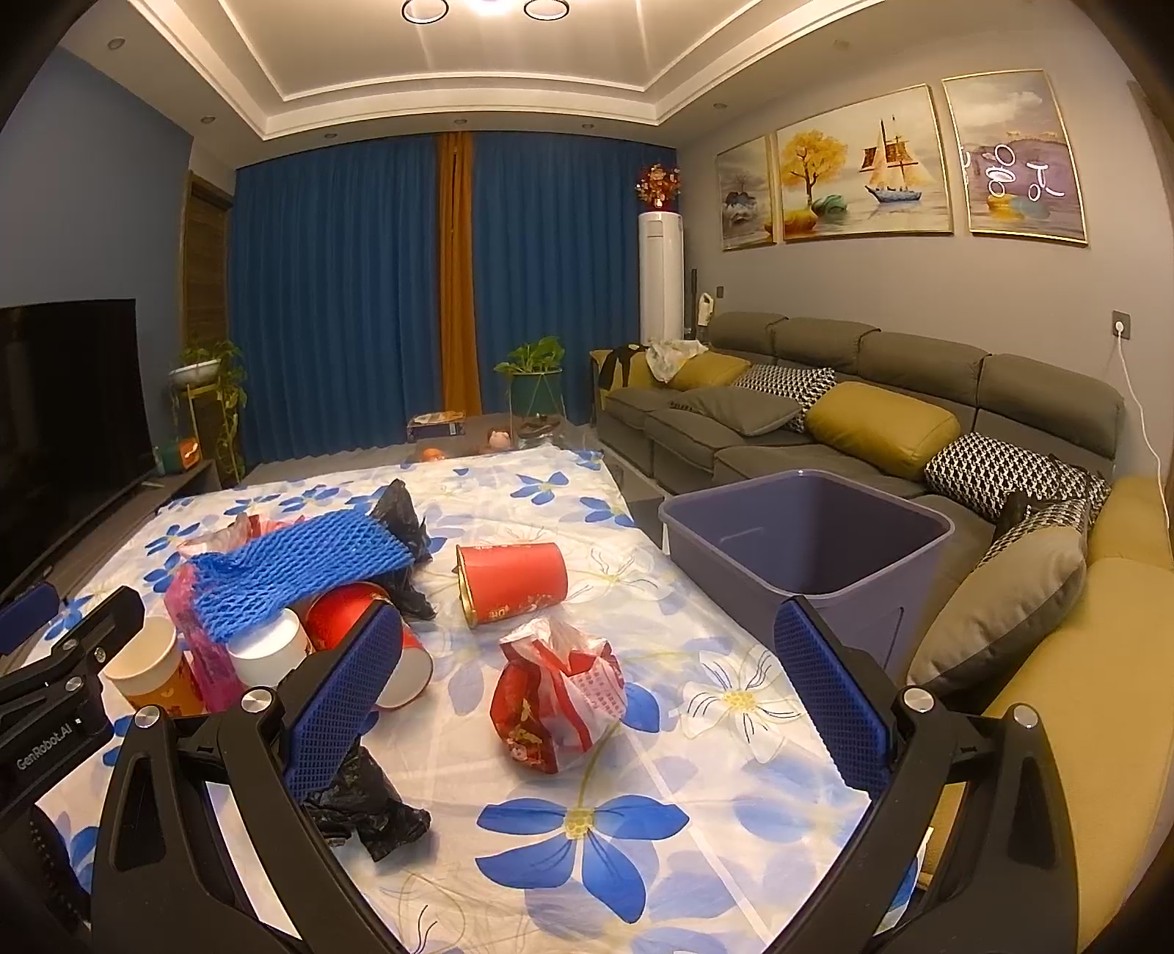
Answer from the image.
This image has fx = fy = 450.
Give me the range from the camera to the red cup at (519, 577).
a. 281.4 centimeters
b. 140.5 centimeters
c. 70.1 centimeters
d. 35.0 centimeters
d
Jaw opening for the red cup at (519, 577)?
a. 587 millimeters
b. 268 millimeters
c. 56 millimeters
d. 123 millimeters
c
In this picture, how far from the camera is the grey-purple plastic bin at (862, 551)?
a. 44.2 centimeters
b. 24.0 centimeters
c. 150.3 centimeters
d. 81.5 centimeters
a
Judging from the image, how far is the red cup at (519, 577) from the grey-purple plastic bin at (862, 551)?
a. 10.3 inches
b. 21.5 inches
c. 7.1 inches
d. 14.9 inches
d
